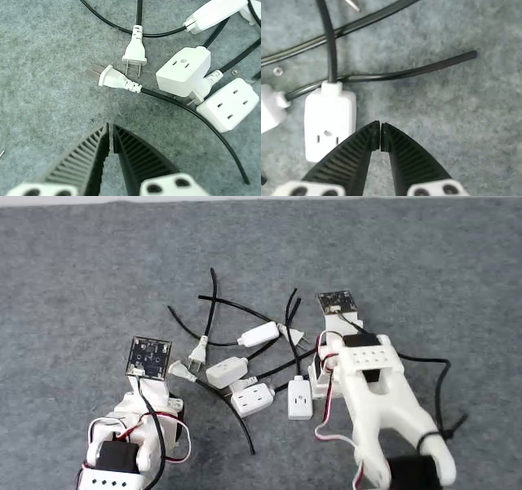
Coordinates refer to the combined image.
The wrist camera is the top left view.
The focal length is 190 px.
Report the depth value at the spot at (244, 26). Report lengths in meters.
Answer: 0.158 m.
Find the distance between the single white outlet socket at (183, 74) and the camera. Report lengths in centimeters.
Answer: 12.2 cm.
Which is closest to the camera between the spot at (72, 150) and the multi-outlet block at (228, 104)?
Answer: The spot at (72, 150).
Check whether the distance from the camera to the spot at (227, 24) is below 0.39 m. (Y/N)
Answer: Y.
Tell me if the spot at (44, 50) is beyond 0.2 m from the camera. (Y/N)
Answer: N.
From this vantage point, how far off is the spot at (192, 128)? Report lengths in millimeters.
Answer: 146 mm.
